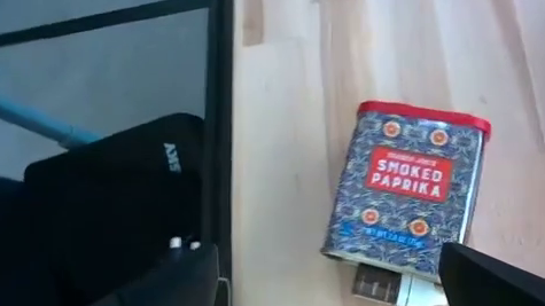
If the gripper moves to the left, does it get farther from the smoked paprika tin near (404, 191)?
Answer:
Yep
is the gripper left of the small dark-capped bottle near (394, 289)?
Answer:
Yep
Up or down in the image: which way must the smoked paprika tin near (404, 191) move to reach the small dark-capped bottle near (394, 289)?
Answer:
Down
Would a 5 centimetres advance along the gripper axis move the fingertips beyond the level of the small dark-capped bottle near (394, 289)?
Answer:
Nope
